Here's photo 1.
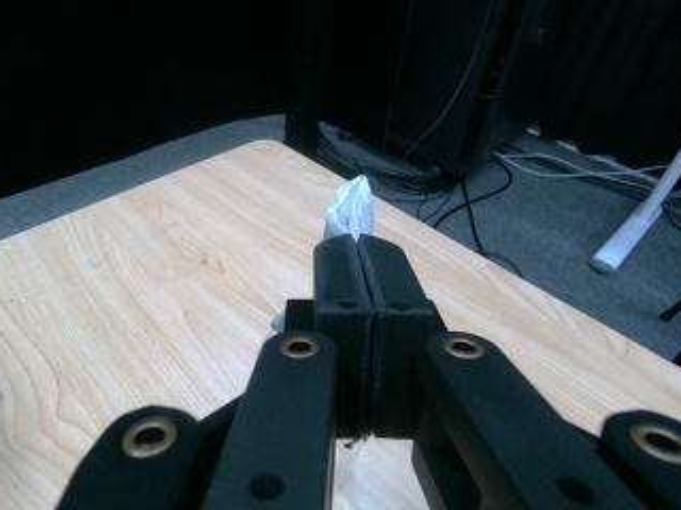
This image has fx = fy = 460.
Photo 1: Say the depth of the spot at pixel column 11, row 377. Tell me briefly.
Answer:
The spot at pixel column 11, row 377 sits about 29.5 centimeters away.
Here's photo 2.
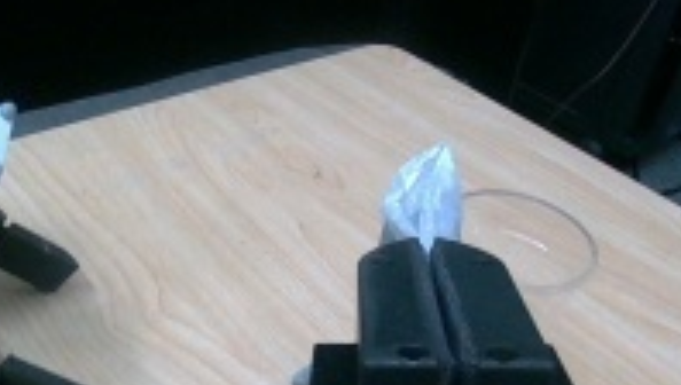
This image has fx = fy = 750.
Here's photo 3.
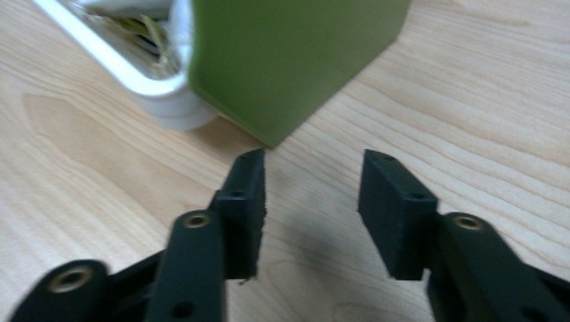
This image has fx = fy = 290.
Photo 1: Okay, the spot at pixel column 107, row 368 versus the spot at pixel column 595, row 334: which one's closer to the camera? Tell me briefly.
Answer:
The spot at pixel column 107, row 368 is the nearer one.
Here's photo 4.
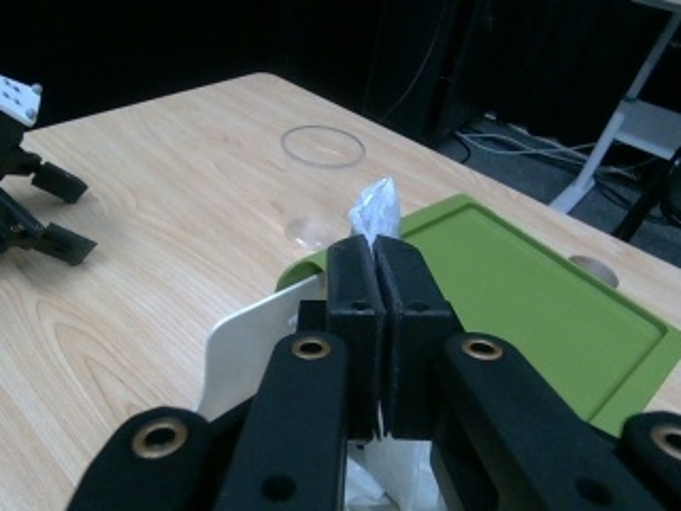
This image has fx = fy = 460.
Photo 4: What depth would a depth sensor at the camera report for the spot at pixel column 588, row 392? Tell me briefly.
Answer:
That's 19.2 centimeters.
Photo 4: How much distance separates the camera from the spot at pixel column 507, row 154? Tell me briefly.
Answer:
Roughly 205.0 centimeters.
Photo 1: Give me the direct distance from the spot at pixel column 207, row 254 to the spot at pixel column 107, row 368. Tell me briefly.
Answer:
They're about 13.4 centimeters apart.
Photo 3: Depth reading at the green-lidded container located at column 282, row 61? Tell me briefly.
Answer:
About 10.8 centimeters from the camera.
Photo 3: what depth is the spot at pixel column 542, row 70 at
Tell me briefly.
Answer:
It's about 17.4 centimeters away.
